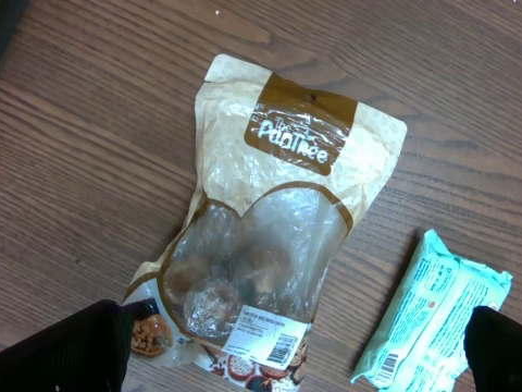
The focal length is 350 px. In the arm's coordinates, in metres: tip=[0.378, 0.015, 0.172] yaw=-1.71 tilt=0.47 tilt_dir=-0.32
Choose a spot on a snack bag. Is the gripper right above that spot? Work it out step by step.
Snack bag: at (299, 147)
Spot straight below the gripper: (273, 247)
Gap right in the image ≈ 0.018 m
Gap up in the image ≈ 0.070 m
Image right, in the arm's axes = (cos(yaw), sin(yaw)) = (cos(-1.71), sin(-1.71)) = (-0.139, -0.990)
Image up, in the arm's axes = (-sin(yaw), cos(yaw)) = (0.990, -0.139)
Move = gap right · image right + gap up · image up = 0.018 · (-0.139, -0.990) + 0.070 · (0.990, -0.139) = (0.067, -0.028) m
Target = tip + move = (0.378, 0.015) + (0.067, -0.028) = (0.445, -0.013) m
Length of the move = √(0.067² + (-0.028)²) = 0.073 m
Lined up (within 0.02 m)? 0.073 ≥ 0.02, so no
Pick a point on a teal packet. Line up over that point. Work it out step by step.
Teal packet: at (413, 360)
Spot straight below the gripper: (273, 247)
Gap right in the image ≈ 0.106 m
Gap up in the image ≈ -0.086 m
Image right, in the arm's axes = (cos(yaw), sin(yaw)) = (cos(-1.71), sin(-1.71)) = (-0.139, -0.990)
Image up, in the arm's axes = (-sin(yaw), cos(yaw)) = (0.990, -0.139)
Move = gap right · image right + gap up · image up = 0.106 · (-0.139, -0.990) + (-0.086) · (0.990, -0.139) = (-0.100, -0.093) m
Target = tip + move = (0.378, 0.015) + (-0.100, -0.093) = (0.278, -0.078) m
Length of the move = √((-0.100)² + (-0.093)²) = 0.137 m
Lined up before moving (within 0.02 m)? 0.137 ≥ 0.02, so no
